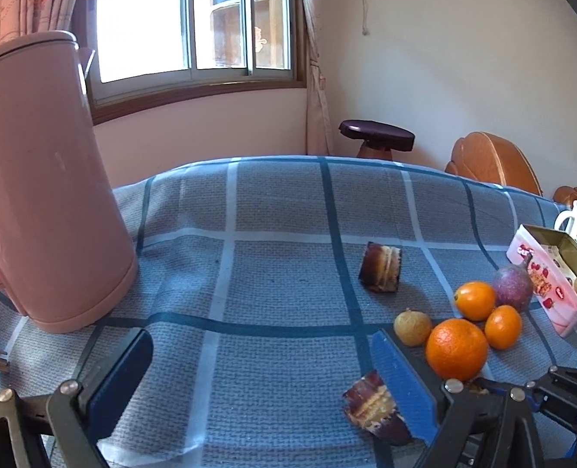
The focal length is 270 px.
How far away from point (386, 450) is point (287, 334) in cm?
10.5

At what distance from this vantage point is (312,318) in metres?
0.188

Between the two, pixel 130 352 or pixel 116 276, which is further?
pixel 116 276

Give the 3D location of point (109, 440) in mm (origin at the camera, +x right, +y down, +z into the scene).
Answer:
(-93, 110, 84)

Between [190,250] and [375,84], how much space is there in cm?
244.8

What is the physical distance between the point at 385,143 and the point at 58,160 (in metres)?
1.981

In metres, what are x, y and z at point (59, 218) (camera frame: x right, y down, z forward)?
(-0.160, -0.015, 0.136)

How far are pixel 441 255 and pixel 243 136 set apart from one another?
1.460m

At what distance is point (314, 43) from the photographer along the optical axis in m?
1.792

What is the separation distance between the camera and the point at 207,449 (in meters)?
0.099

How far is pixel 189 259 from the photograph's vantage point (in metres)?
0.227

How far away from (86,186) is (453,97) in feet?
8.432

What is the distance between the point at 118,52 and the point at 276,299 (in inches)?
45.86

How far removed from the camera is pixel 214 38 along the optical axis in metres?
1.159

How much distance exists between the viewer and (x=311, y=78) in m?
1.984

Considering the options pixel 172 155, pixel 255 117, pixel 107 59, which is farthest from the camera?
pixel 255 117

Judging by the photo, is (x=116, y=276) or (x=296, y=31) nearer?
(x=116, y=276)

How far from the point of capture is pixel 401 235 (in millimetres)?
276

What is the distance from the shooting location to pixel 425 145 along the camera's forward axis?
212.4 cm

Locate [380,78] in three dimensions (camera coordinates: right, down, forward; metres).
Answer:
(0.861, -1.406, 1.996)

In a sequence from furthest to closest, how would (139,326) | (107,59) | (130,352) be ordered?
(107,59) > (139,326) > (130,352)

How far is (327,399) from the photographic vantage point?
0.136 metres

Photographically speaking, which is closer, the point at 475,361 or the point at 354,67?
the point at 475,361
